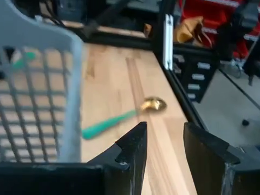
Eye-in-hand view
Distance from the claw tips to the green-handled spoon at (x=124, y=116) is estimated at 179 mm.
